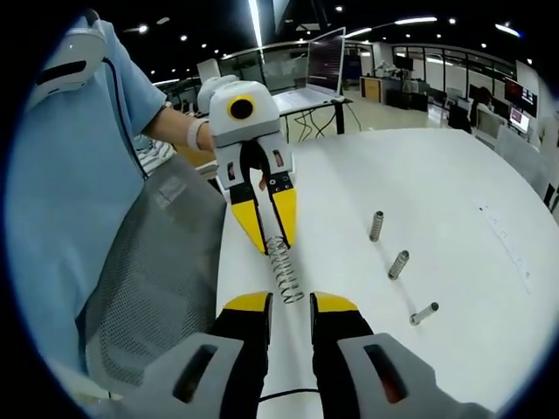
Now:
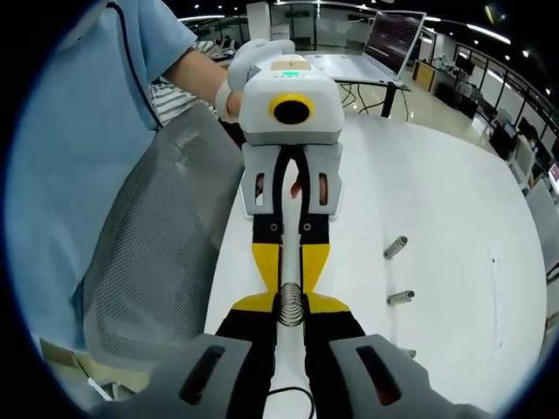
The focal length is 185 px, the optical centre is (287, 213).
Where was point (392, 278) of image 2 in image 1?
[386, 255]
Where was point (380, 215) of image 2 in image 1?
[355, 209]
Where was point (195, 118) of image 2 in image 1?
[176, 166]
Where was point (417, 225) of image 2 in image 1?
[393, 206]
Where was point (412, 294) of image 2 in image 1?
[406, 253]
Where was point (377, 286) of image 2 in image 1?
[374, 267]
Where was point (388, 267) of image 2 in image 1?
[378, 248]
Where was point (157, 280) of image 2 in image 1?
[161, 311]
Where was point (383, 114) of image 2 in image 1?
[339, 132]
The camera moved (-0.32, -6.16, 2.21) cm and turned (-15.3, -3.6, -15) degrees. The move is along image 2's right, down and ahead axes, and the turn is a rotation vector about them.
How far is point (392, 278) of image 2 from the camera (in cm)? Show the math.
Match in image 1: (386, 255)
Lens distortion: too large to triangulate
Depth by eye ~ 23.5 cm
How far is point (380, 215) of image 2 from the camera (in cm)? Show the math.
Match in image 1: (355, 209)
Lens distortion: too large to triangulate
Depth by eye ~ 29.7 cm
